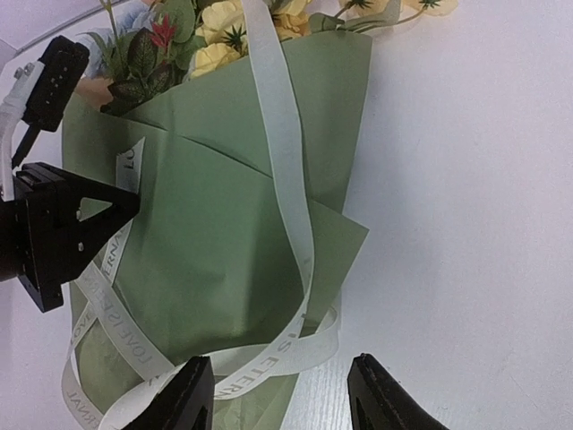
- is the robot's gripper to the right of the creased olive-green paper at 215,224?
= Yes.
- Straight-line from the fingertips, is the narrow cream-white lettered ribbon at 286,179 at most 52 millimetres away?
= No.
